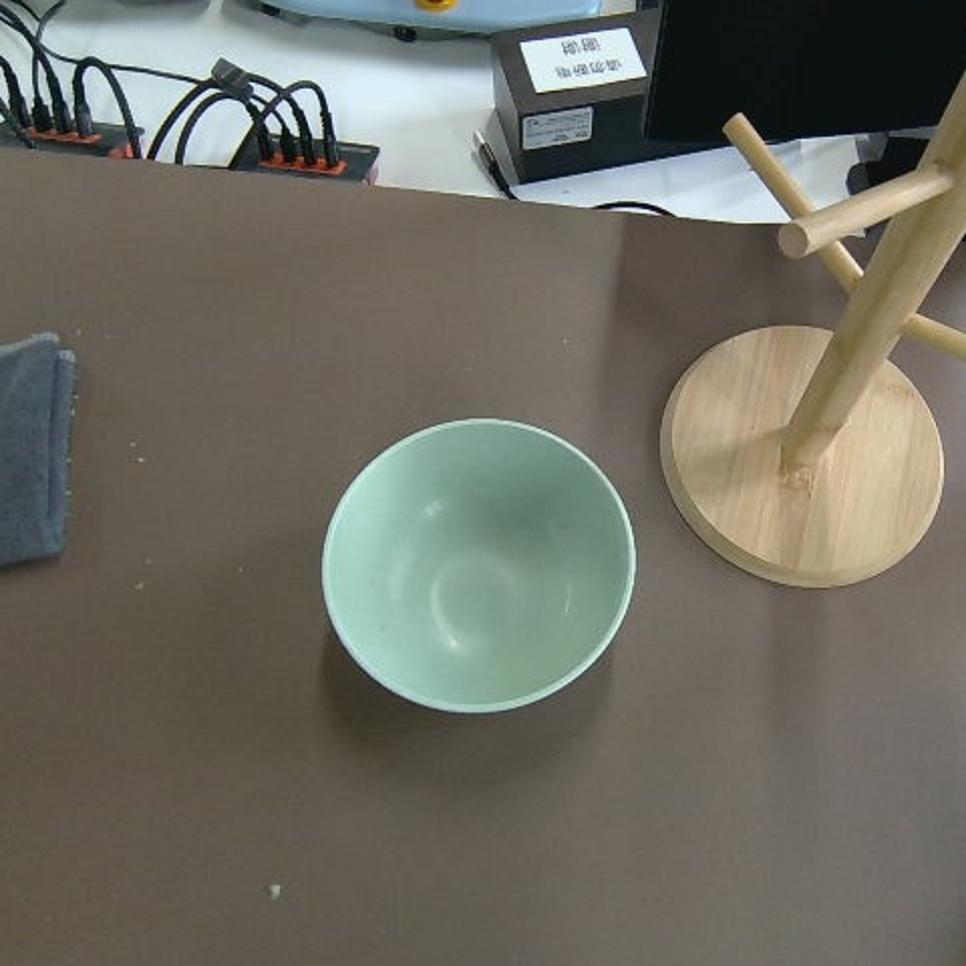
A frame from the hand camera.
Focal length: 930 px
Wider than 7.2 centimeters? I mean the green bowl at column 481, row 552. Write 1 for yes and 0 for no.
1

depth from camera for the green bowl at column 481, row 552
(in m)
0.449 meters.

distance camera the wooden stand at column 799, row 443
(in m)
0.463 meters.

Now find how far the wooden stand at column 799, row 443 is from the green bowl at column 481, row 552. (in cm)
16.6 centimeters.

